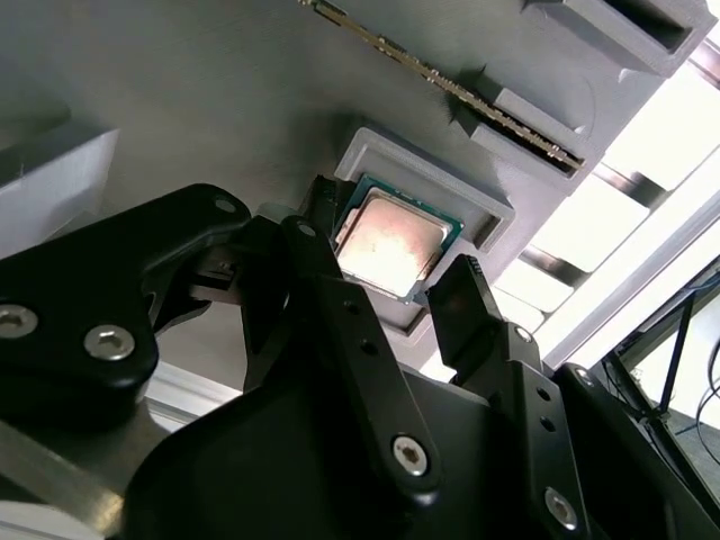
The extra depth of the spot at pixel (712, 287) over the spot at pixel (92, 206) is 0.855 m.
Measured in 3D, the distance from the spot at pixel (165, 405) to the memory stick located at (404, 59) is 0.196 m.
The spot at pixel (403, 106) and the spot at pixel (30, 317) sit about 0.111 m from each other.
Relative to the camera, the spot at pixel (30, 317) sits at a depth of 0.062 m.
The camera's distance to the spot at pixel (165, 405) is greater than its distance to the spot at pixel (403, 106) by 0.084 m.
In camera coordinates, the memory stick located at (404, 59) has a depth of 0.110 m.
